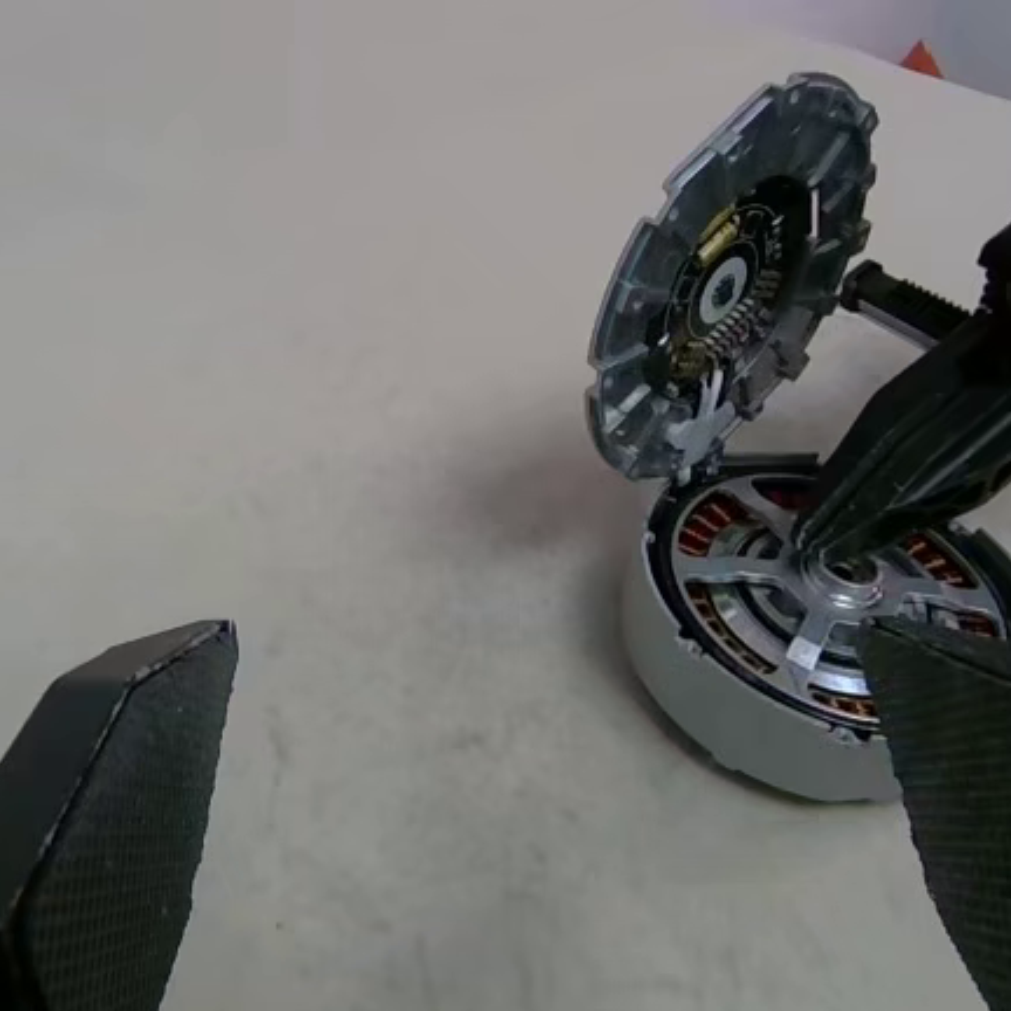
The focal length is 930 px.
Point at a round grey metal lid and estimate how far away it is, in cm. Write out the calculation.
Position in the image: (721, 286)
Endpoints: (629, 476), (830, 75)
Span in the image = sqrt((830 - 629)**2 + (476 - 75)**2) = 449 px
Actual span ~ 8.3 cm
Depth = focal length * actual span / span in the image = 930 * 8.3 / 449 = 17.2 cm
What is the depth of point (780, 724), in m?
0.18
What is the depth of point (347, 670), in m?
0.21
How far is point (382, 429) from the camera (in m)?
0.27
